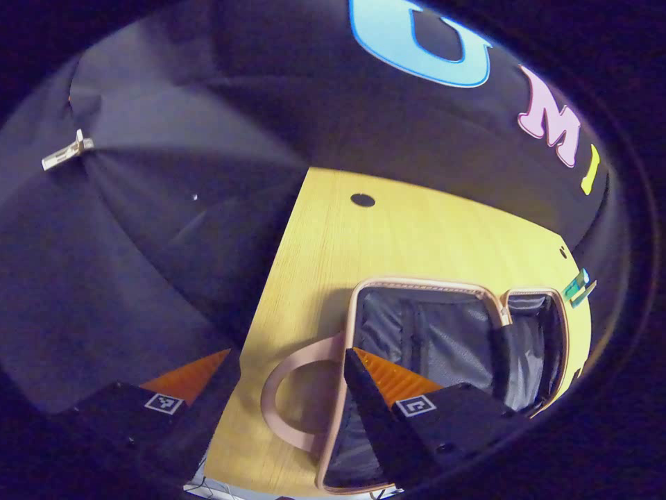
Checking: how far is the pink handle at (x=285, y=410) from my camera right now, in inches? 7.0 inches
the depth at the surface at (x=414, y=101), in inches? 13.4 inches
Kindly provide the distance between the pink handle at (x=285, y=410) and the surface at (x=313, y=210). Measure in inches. 14.9 inches
